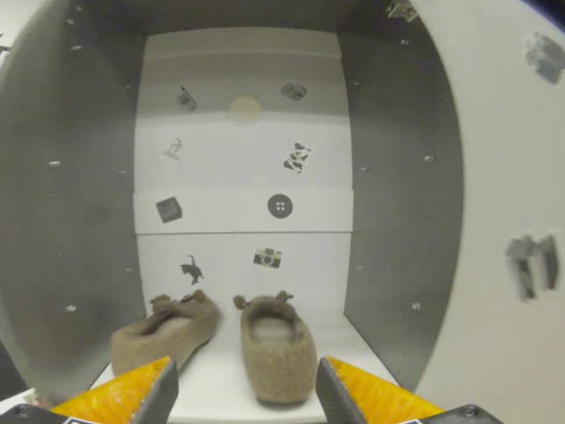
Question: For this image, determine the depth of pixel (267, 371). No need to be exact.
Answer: around 21 cm

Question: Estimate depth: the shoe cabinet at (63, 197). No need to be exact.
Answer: around 23 cm

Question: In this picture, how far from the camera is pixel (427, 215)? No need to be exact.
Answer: around 25 cm

